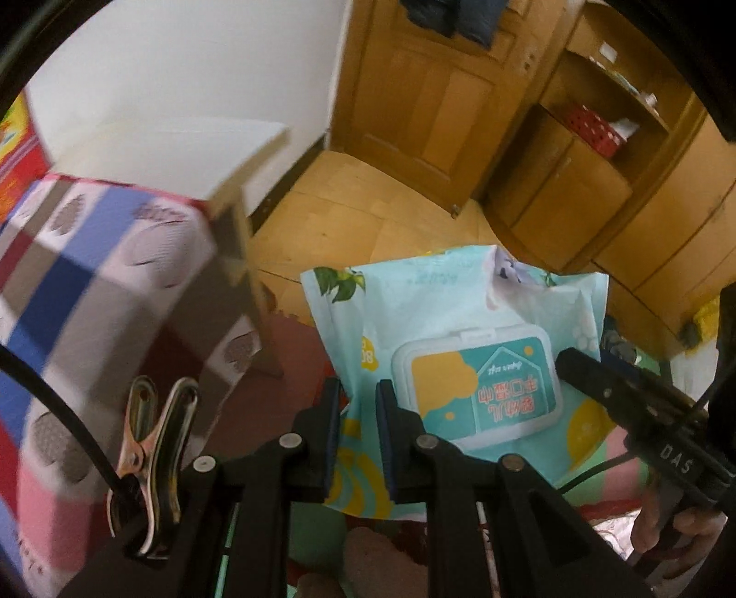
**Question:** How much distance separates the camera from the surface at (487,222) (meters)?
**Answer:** ~1.409 meters

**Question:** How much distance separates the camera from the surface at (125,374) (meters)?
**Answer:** ~0.129 meters

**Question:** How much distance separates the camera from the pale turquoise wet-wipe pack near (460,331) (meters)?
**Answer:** ~0.153 meters

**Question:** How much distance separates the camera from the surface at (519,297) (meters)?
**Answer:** ~0.160 meters

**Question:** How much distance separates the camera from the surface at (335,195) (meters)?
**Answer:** ~1.290 meters

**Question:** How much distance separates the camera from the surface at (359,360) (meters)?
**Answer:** ~0.132 meters

